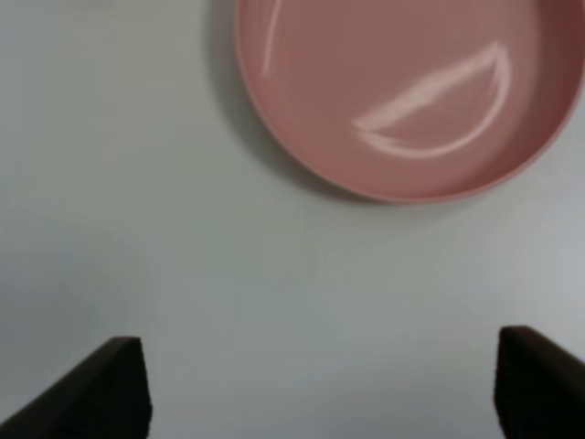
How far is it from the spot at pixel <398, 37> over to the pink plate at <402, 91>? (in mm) 35mm
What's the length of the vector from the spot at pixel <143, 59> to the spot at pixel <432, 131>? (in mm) 179mm
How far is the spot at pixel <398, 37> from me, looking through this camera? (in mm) 342mm
